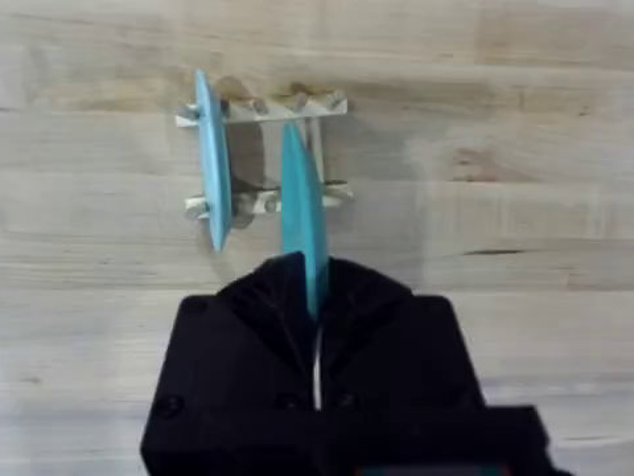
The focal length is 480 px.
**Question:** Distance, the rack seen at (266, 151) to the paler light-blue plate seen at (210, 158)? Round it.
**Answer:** 4 inches

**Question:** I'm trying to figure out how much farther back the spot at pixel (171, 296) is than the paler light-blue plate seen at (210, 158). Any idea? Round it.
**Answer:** 4 inches

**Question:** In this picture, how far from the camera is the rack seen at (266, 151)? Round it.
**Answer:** 15 inches

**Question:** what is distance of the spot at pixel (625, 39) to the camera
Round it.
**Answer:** 15 inches

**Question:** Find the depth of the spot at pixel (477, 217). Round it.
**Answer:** 16 inches

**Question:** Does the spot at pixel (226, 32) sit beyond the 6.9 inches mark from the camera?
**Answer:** Yes

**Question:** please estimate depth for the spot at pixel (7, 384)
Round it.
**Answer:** 15 inches

